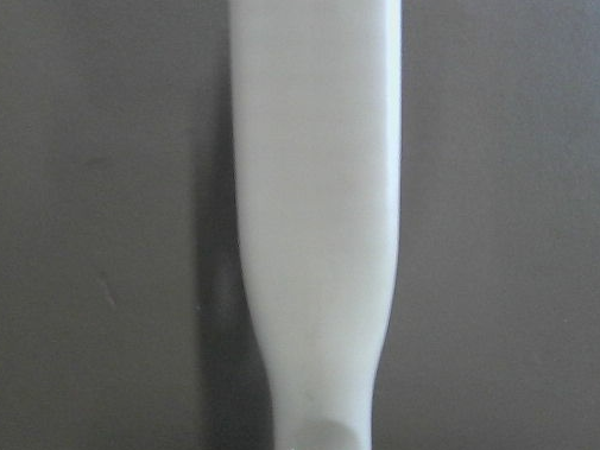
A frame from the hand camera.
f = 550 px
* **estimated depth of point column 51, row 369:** 28 centimetres
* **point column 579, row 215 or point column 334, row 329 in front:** Point column 334, row 329
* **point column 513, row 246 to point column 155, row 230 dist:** 19 centimetres
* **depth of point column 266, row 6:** 13 centimetres
